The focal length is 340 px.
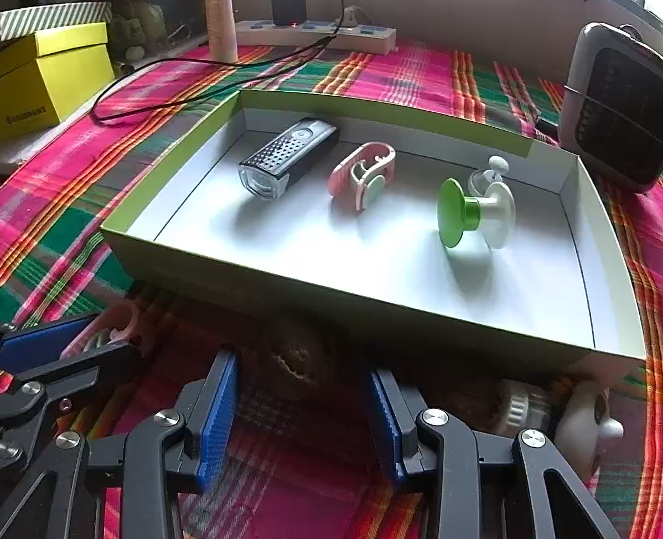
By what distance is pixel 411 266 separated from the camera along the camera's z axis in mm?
158

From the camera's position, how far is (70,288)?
146mm

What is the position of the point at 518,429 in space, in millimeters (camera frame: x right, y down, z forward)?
(63, 52, 90)

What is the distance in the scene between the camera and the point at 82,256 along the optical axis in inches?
6.29

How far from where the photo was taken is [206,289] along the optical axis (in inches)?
5.18

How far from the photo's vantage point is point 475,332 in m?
0.103

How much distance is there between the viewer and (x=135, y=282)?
0.149m

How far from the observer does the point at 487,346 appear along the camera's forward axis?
0.106 meters

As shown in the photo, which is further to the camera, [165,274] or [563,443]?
[165,274]

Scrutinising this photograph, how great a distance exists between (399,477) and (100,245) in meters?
0.188

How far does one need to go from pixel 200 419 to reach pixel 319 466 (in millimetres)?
52

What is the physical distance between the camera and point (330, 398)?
12.1cm

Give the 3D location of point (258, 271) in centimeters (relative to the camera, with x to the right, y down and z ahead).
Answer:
(-2.4, 0.1, 11.0)

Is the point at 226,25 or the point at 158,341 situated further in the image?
the point at 226,25

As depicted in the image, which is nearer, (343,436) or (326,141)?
(343,436)

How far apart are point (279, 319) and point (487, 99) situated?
0.326 meters

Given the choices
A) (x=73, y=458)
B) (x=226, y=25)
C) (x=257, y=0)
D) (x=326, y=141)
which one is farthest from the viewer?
(x=257, y=0)

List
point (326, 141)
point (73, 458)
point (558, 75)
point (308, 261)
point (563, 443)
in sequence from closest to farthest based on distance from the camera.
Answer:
point (73, 458) < point (563, 443) < point (308, 261) < point (326, 141) < point (558, 75)

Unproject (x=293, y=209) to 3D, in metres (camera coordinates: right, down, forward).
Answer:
(-0.020, -0.032, 0.179)

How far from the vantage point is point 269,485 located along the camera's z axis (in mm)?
100

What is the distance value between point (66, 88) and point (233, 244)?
0.361 metres

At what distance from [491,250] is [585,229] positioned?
69 mm

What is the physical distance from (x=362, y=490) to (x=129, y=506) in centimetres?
8.0
